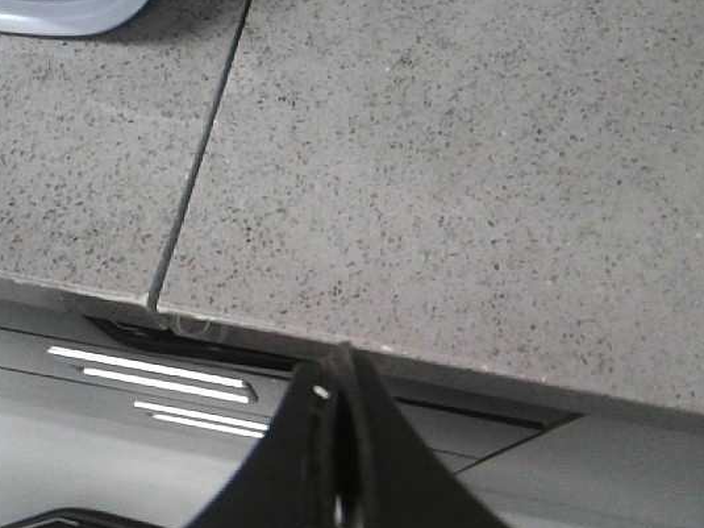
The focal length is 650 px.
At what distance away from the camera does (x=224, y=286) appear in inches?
10.64

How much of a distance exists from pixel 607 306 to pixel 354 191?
0.378ft

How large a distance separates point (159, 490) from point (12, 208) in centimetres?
94.7

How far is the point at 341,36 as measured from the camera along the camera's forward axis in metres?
0.321

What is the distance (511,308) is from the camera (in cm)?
27.0

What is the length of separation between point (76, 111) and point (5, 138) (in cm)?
3.4

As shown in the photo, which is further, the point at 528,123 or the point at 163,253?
the point at 528,123

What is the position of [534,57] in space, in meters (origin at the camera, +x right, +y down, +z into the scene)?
(0.089, -0.101, 0.319)

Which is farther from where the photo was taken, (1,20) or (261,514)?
(1,20)

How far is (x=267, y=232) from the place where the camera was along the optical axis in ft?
0.919

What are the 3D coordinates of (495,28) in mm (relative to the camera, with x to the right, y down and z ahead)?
(72, -118, 325)

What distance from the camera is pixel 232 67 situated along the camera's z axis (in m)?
0.312

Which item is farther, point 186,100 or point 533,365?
point 186,100

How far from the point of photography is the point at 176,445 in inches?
45.07

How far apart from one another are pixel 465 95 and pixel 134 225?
16.5 centimetres

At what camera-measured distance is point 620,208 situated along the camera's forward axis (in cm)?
28.9

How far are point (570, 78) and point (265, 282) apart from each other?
177 millimetres

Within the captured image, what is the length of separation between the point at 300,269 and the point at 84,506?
3.349ft

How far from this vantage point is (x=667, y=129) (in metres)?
0.305

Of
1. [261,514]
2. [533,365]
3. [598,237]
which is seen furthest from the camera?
[598,237]

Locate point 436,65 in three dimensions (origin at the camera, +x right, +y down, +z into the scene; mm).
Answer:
(41, -97, 316)

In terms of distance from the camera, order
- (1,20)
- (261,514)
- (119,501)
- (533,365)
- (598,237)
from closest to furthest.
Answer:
(261,514), (533,365), (598,237), (1,20), (119,501)

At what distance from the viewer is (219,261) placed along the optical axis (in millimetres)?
274
